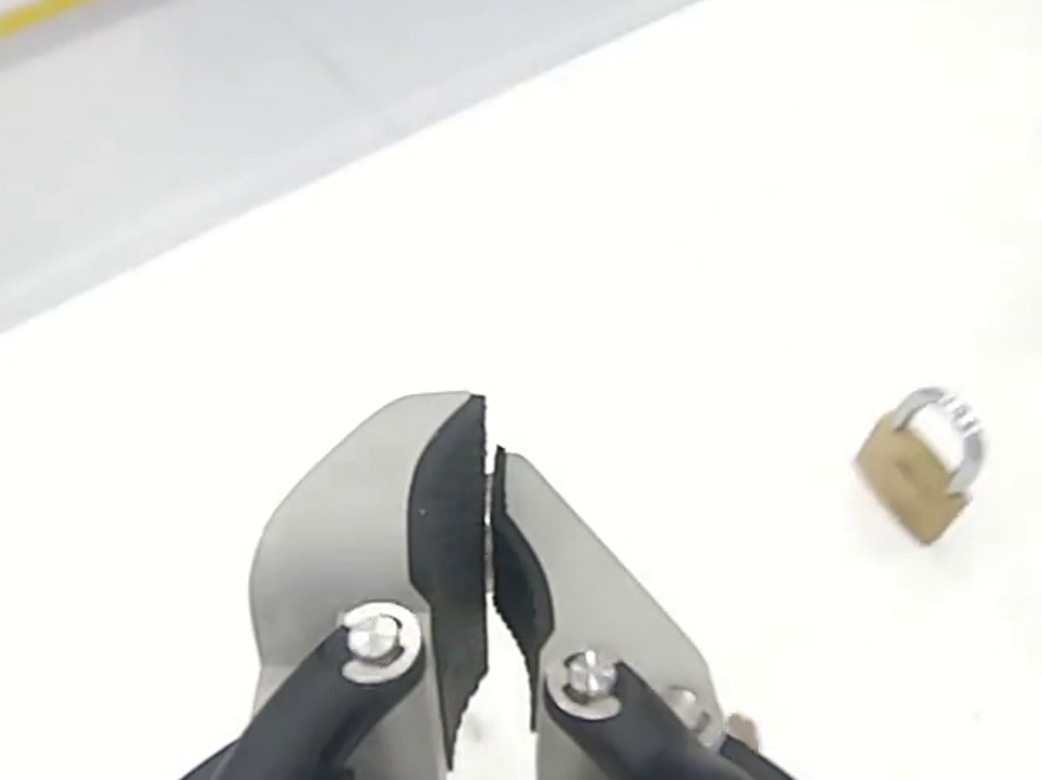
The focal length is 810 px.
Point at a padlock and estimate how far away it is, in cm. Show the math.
Location: (923, 470)
Edges: (884, 414), (969, 499)
Size in pixels = √((969 - 884)² + (499 - 414)²) = 120 px
Real size ≈ 4.3 cm
Depth = focal length · real size / size in pixels = 810 · 4.3 / 120 = 29.0 cm
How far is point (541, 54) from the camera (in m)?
1.50
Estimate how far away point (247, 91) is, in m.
1.48
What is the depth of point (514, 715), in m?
0.29
